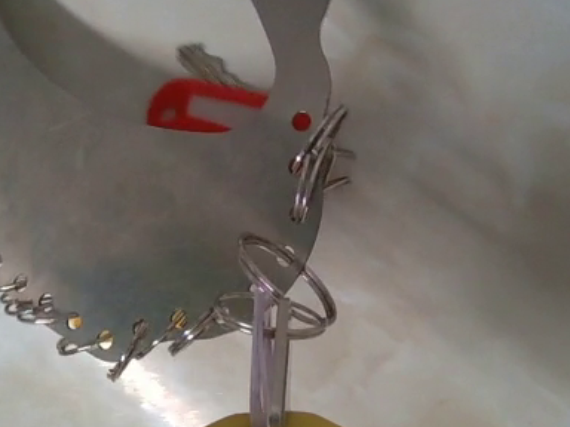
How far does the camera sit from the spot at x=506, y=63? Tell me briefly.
The spot at x=506, y=63 is at a depth of 0.146 m.
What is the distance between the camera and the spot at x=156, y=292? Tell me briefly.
From where the picture was taken, the spot at x=156, y=292 is about 0.155 m away.
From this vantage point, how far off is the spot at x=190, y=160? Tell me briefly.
The camera is separated from the spot at x=190, y=160 by 0.157 m.
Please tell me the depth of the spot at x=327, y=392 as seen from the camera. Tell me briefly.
The camera sees the spot at x=327, y=392 at a depth of 0.158 m.
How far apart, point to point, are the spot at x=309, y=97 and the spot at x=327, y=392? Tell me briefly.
The straight-line distance between the spot at x=309, y=97 and the spot at x=327, y=392 is 0.079 m.
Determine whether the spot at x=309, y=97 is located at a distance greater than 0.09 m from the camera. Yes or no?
yes
